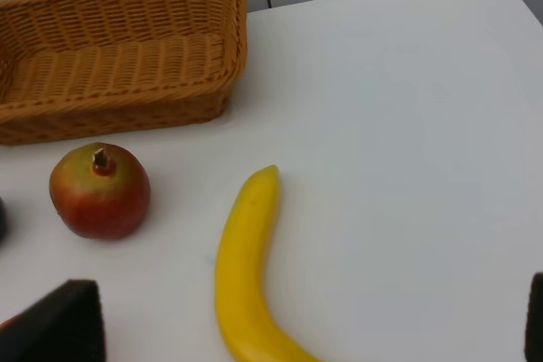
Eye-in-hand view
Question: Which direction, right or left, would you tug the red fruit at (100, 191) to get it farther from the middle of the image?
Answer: Left

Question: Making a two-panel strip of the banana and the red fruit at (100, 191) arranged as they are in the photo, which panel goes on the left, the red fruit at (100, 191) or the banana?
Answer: The red fruit

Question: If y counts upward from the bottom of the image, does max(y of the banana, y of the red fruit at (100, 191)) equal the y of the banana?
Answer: No

